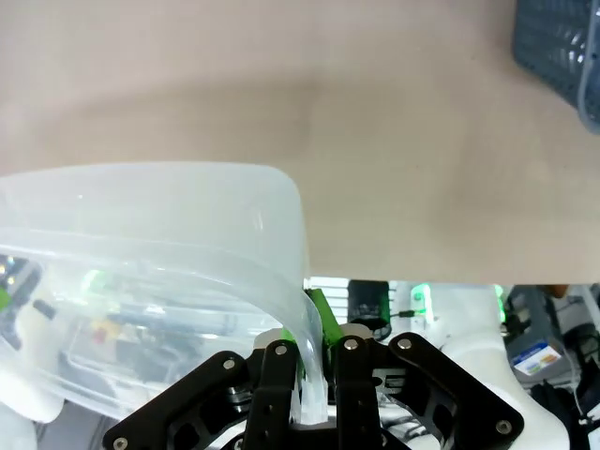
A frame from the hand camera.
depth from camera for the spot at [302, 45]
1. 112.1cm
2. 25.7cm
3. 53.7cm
2
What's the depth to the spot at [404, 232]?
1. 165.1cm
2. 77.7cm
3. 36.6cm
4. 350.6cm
3
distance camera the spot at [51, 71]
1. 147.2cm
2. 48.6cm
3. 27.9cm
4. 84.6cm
3
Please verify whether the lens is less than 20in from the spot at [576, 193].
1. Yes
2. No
1
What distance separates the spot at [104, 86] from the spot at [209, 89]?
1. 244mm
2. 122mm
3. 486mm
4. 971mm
2
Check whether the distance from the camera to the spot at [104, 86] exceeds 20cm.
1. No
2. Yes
2
